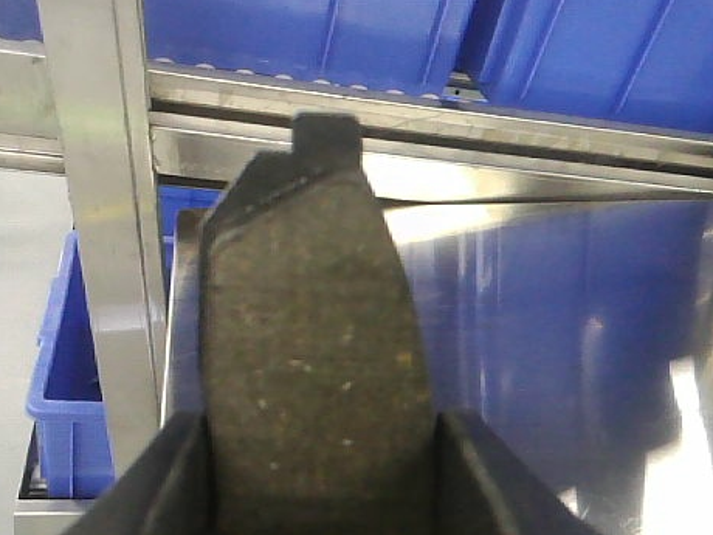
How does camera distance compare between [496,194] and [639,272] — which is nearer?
[639,272]

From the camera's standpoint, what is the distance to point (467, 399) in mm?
447

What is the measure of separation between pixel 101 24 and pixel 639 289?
0.419m

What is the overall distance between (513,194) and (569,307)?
158 mm

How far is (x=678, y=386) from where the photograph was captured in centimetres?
47.3

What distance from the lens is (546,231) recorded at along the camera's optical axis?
0.616 meters

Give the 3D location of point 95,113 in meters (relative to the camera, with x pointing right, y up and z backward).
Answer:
(-0.188, 0.110, -0.544)

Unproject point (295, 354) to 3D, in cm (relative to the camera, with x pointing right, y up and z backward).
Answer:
(-0.9, -1.2, -10.7)

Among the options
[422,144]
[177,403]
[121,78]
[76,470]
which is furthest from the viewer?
[76,470]

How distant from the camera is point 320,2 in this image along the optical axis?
2.200 ft

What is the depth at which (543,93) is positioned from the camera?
0.716 m

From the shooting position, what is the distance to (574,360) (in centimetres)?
48.6

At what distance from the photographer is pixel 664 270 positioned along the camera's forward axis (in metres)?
0.587

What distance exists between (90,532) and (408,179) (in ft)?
1.875

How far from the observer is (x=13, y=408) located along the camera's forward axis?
1.498 meters

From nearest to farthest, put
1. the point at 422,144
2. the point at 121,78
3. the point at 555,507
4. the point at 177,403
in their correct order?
the point at 555,507 < the point at 177,403 < the point at 121,78 < the point at 422,144

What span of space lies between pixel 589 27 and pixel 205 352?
658mm

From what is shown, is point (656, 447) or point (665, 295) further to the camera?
point (665, 295)

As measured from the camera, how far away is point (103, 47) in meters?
0.520

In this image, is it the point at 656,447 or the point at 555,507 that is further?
the point at 656,447

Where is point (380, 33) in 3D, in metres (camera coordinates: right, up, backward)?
(0.021, 0.212, -0.696)

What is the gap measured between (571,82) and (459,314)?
1.014 ft

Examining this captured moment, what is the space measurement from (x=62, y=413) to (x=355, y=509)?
833mm
